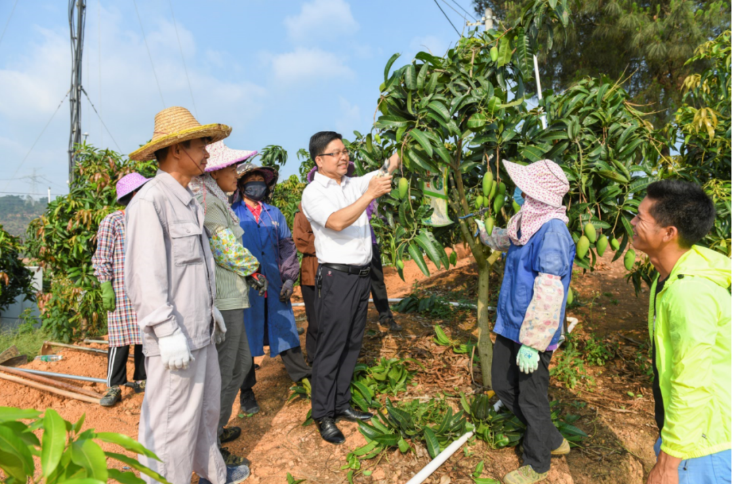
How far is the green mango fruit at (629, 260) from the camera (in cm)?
268.8
